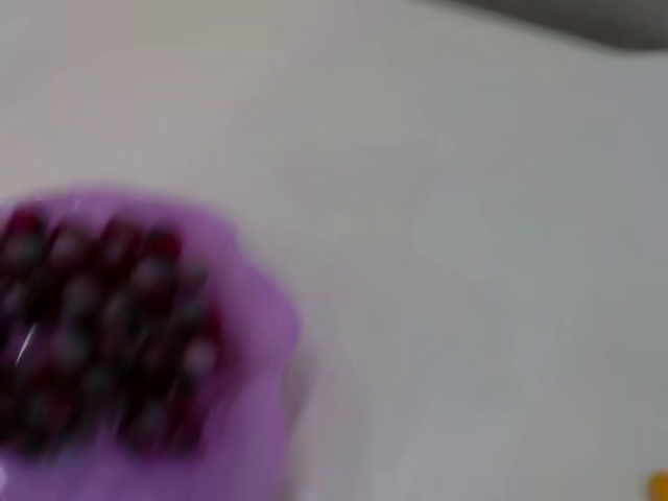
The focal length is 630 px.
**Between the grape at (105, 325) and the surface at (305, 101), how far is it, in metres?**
0.238

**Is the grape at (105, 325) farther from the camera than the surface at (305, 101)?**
No

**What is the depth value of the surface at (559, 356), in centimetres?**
33.9

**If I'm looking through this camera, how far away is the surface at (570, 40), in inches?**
19.7

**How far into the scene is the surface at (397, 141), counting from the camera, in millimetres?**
440

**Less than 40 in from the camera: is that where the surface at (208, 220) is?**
Yes

